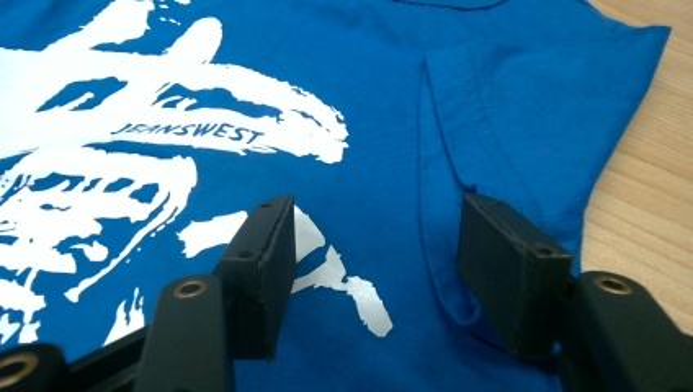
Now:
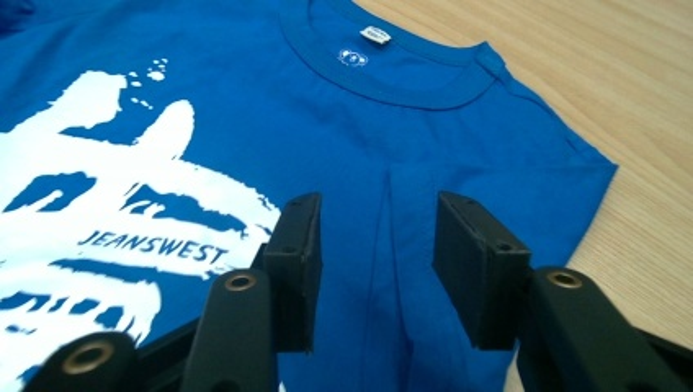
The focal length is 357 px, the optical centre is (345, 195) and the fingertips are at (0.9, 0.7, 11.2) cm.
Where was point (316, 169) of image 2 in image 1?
[348, 63]
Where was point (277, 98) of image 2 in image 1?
[303, 10]
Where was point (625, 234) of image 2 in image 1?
[686, 105]
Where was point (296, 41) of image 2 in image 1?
out of view
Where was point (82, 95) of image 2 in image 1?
[111, 18]
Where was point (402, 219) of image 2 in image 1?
[444, 95]
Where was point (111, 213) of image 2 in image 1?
[143, 107]
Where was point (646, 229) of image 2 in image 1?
out of view
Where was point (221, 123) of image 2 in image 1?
[249, 32]
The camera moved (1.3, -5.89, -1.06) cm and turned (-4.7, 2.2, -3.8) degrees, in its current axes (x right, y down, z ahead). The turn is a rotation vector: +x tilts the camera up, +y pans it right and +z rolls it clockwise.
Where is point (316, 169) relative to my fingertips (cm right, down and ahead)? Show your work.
Match in image 1: (348, 63)
Lens distortion: small
Without the rotation = (348, 63) rotated by (4.7, -2.2, 3.8) degrees = (344, 29)
Shift in y = 29 - 169 = -140 px
Pixels from centre = 29 - 195 = -166 px
Depth = (focal length * move down - pixels from centre * move ahead) / shift = (357 * (-5.89) - (-166) * (-1.06)) / (-140) = (-2102.73 - 175.96) / (-140) = -2278.69 / (-140) = 16.3 cm
Right of the camera = (x - centre x) * depth / focal length = (316 - 345) * 16.3 / 357 = -1.3 cm
Down from the camera = (y - centre y) * depth / focal length = (169 - 195) * 16.3 / 357 = -1.2 cm
From the fingertips = (right, down, depth) - fingertips = (-1.3, -1.2, 16.3) - (0.9, 0.7, 11.2) = (-2.2, -1.9, 5.1) cm
If I closed now, would that point be between the fingertips? no
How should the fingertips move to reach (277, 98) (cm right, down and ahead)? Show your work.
Match in image 1: (303, 10)
Lens distortion: small
Without the rotation = (303, 10) rotated by (4.7, -2.2, 3.8) degrees = (301, -33)
Shift in y = -33 - 98 = -131 px
Pixels from centre = -33 - 195 = -228 px
Depth = (focal length * move down - pixels from centre * move ahead) / shift = (357 * (-5.89) - (-228) * (-1.06)) / (-131) = (-2102.73 - 241.68) / (-131) = -2344.41 / (-131) = 17.9 cm
Right of the camera = (x - centre x) * depth / focal length = (277 - 345) * 17.9 / 357 = -3.4 cm
Down from the camera = (y - centre y) * depth / focal length = (98 - 195) * 17.9 / 357 = -4.9 cm
From the fingertips = (right, down, depth) - fingertips = (-3.4, -4.9, 17.9) - (0.9, 0.7, 11.2) = (-4.3, -5.6, 6.7) cm
If I closed now, would that point be between the fingertips? no
